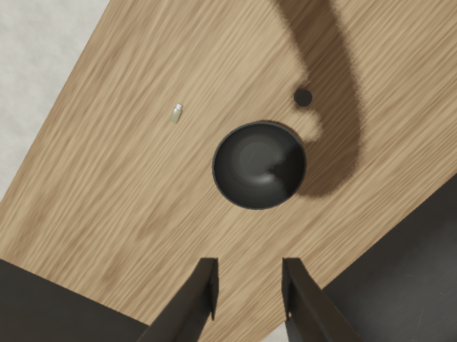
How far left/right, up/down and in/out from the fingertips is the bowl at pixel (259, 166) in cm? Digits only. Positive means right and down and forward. [+1.5, -0.2, +32.4]
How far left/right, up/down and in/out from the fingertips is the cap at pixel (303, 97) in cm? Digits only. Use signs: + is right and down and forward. [+7.4, -10.4, +29.4]
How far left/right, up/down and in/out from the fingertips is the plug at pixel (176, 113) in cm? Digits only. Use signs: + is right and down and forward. [-10.6, -8.3, +29.7]
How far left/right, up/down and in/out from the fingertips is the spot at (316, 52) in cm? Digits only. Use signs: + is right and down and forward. [+9.0, -16.4, +30.1]
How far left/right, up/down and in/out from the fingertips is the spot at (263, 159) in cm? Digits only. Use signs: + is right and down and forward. [+2.2, -1.2, +32.3]
